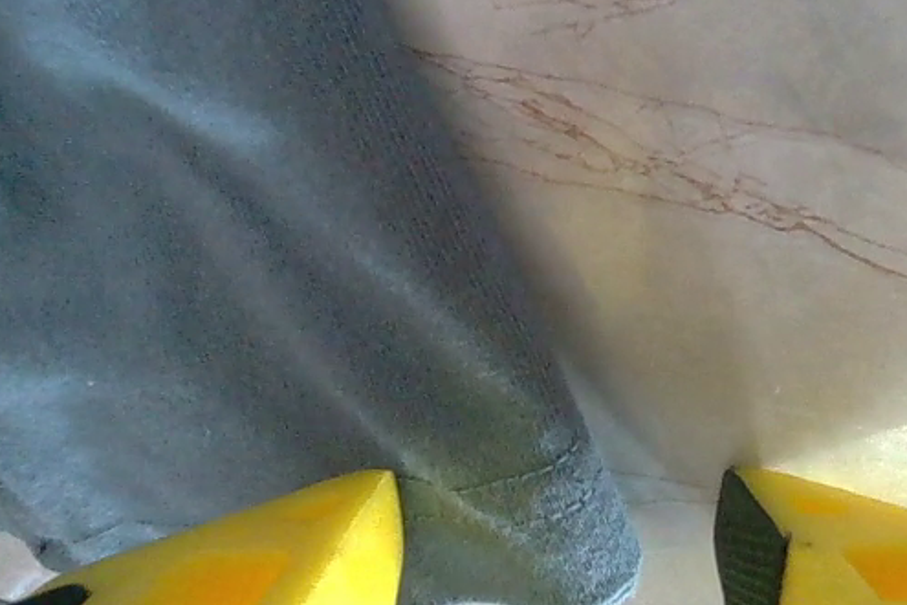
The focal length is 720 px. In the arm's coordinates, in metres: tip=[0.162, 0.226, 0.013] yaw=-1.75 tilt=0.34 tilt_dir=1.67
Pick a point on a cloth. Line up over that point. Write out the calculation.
Cloth: pixel (248, 294)
Where the gripper would land: (558, 505)
Error right in the image ≈ -0.036 m
Error up in the image ≈ 0.029 m
Image right, in the arm's axes = (cos(yaw), sin(yaw)) = (cos(-1.75), sin(-1.75)) = (-0.178, -0.984)
Image up, in the arm's axes = (-sin(yaw), cos(yaw)) = (0.984, -0.178)
Move = error right * image right + error up * image up = -0.036 * (-0.178, -0.984) + 0.029 * (0.984, -0.178) = (0.035, 0.030) m
Target = tip + move = (0.162, 0.226) + (0.035, 0.030) = (0.197, 0.256) m
Distance to move = sqrt(0.035^2 + 0.030^2) = 0.046 m
Lined up to begin with (within 0.02 m)? 0.046 >= 0.02, so no
